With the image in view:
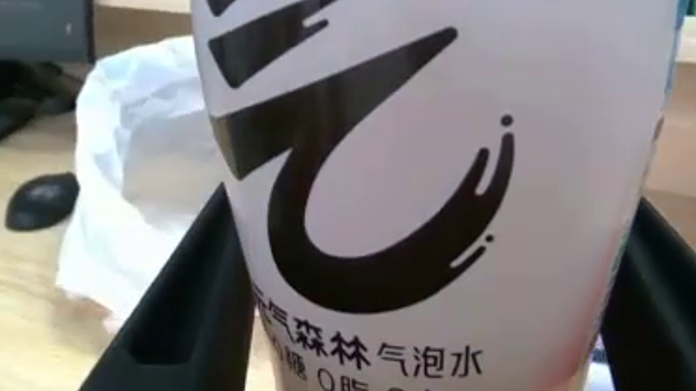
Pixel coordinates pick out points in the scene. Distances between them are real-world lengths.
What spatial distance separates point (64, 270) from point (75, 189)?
0.18 meters

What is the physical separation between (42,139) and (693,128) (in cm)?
74.1

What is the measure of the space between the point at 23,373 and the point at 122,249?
0.10 m

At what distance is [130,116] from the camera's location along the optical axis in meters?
0.57

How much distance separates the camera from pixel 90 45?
69.9 centimetres

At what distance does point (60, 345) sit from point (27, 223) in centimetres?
18.2

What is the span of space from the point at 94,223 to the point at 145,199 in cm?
12.4

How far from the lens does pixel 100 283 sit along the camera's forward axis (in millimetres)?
430

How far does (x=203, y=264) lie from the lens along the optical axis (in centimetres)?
10.0

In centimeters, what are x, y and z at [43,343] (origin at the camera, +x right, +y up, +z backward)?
(-20.9, -10.2, -42.9)

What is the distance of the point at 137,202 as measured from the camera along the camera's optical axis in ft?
1.83

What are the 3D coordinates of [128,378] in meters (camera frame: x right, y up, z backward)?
(-0.029, -0.024, -0.080)

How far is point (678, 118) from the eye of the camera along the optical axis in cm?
60.2

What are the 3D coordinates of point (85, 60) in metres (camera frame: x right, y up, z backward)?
(-0.293, 0.150, -0.698)

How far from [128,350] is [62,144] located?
738 millimetres

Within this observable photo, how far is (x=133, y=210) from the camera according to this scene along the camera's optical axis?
1.737ft

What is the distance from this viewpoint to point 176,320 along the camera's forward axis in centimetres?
9.3

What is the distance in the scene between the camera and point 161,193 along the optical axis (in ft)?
1.94
